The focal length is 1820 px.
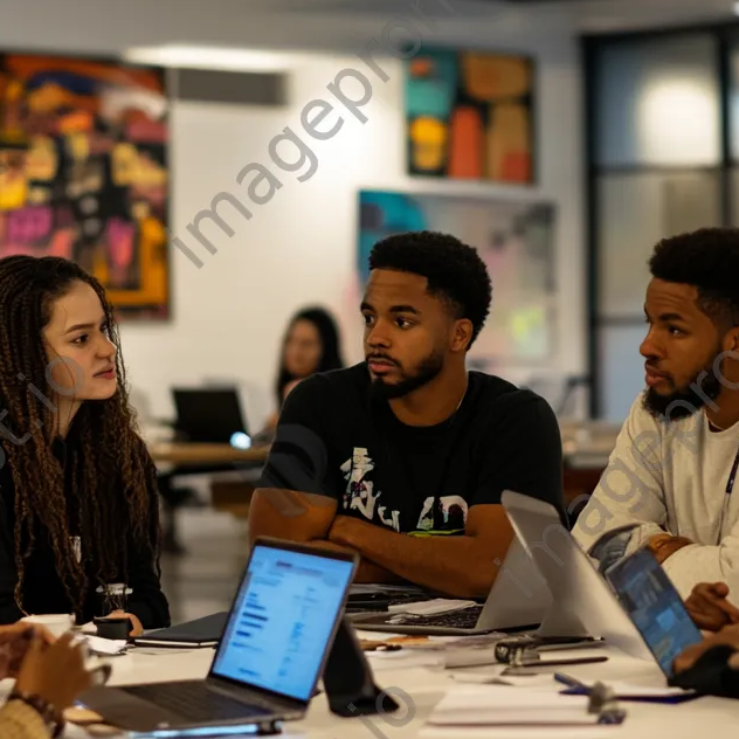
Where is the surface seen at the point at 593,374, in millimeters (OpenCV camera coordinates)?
(1710, 40, 13852)

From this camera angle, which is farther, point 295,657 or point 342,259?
point 342,259

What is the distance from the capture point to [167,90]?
459 inches

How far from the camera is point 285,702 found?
7.92 ft

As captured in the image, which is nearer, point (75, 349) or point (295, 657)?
point (295, 657)

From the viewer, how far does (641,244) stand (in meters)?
13.6

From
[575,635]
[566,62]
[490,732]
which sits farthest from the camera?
[566,62]

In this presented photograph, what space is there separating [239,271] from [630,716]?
31.7 ft

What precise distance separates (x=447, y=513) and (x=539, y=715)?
3.73ft

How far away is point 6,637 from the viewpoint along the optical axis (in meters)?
2.71

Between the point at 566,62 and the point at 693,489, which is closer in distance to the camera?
the point at 693,489

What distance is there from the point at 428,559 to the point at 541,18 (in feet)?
35.0

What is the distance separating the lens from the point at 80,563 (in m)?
3.34

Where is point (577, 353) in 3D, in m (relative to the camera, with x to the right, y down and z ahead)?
(1.57, -0.12, 13.75)

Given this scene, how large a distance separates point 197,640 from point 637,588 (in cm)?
79

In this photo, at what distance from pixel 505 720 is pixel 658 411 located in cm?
119

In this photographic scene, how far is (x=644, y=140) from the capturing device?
13.6m

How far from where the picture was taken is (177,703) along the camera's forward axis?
2442 millimetres

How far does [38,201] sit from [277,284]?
5.75ft

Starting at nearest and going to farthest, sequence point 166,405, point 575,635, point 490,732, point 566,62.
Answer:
point 490,732
point 575,635
point 166,405
point 566,62

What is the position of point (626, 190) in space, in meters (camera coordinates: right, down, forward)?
(1.93, -1.35, 13.64)

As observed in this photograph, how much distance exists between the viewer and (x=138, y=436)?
3507mm

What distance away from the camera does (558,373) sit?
13.5m
